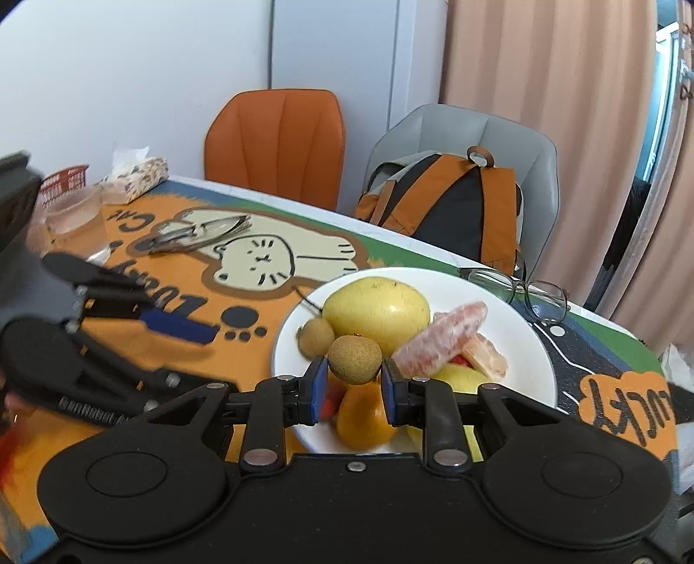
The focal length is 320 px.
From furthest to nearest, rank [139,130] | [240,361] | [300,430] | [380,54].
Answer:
[380,54], [139,130], [240,361], [300,430]

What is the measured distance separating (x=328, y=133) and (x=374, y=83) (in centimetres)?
22.2

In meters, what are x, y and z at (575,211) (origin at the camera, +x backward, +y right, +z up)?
(-1.123, 0.941, 0.320)

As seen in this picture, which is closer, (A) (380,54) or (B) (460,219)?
(B) (460,219)

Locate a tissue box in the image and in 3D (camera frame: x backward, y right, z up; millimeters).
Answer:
(139, 174), at (-503, -423, 220)

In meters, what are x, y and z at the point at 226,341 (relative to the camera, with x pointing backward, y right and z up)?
(-0.264, -0.112, -0.048)

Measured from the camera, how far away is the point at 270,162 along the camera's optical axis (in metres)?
1.007

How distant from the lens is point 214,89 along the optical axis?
0.850 meters

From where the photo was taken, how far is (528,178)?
59.9 centimetres

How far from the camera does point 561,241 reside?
1.217 metres

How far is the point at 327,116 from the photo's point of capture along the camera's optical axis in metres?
0.902

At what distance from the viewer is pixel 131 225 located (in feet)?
1.404

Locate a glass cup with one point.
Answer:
[74,213]

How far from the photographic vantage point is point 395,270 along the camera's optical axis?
294 millimetres

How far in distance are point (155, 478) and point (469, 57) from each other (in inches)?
58.36

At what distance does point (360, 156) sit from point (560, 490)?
1.071 m

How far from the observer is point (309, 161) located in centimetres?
96.5

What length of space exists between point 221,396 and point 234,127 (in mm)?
1082

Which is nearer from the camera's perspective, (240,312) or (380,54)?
(240,312)
